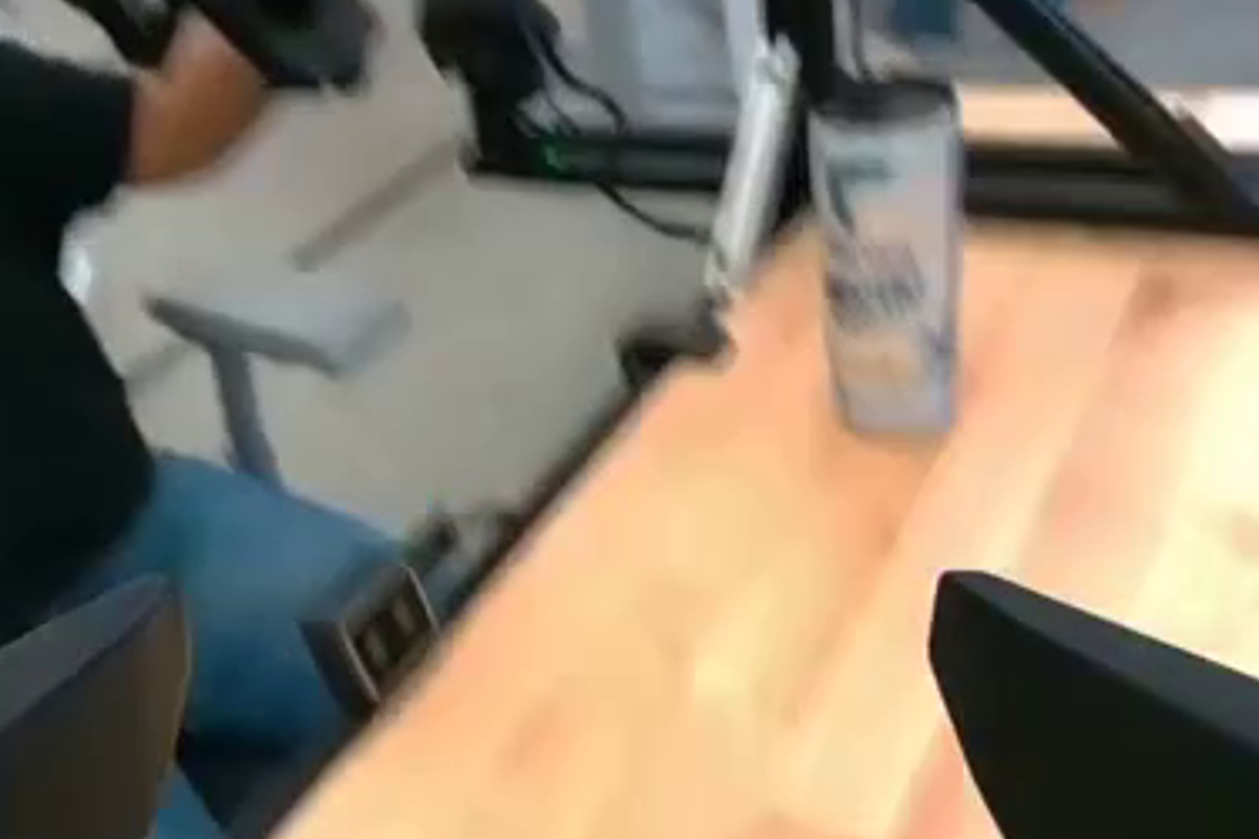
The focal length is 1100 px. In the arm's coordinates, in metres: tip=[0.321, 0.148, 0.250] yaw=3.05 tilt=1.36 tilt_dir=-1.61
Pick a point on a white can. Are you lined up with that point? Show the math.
White can: pixel (888, 139)
Going straight down, the gripper lands: below the image
Gap right in the image ≈ 0.133 m
Gap up in the image ≈ 0.334 m
Image right, in the arm's axes = (cos(yaw), sin(yaw)) = (cos(3.05), sin(3.05)) = (-0.996, 0.091)
Image up, in the arm's axes = (-sin(yaw), cos(yaw)) = (-0.091, -0.996)
Move = gap right · image right + gap up · image up = 0.133 · (-0.996, 0.091) + 0.334 · (-0.091, -0.996) = (-0.163, -0.321) m
New position = tip + move = (0.321, 0.148) + (-0.163, -0.321) = (0.158, -0.173) m
Length of the move = √((-0.163)² + (-0.321)²) = 0.360 m
Lined up (within 0.02 m)? 0.360 ≥ 0.02, so no
